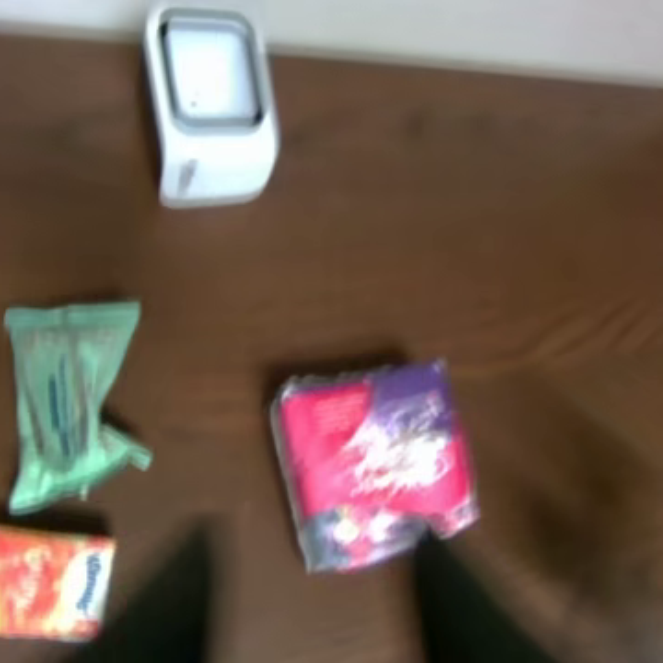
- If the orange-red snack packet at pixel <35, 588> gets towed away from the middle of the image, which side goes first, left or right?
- left
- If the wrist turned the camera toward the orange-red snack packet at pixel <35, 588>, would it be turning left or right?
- left
